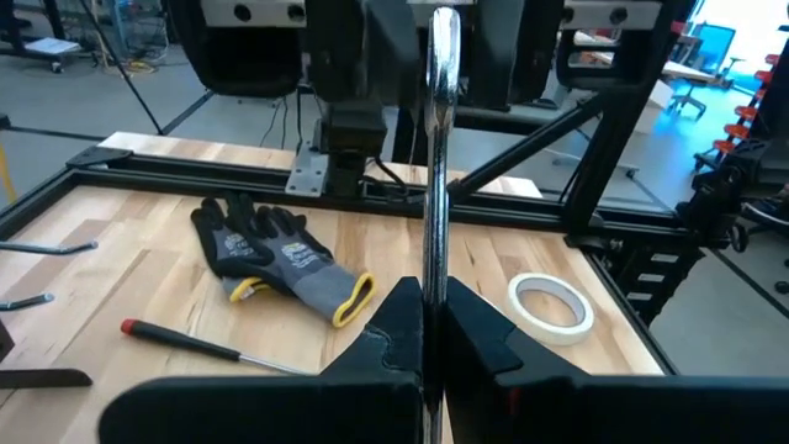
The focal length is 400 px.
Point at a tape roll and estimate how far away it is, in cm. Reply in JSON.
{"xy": [557, 334], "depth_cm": 42.3}
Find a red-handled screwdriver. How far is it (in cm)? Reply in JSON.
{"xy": [138, 328], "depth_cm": 35.5}
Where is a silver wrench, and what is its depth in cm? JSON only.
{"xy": [445, 22], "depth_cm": 8.7}
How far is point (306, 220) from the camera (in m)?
0.54
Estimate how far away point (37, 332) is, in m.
0.35
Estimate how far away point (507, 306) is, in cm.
45.6
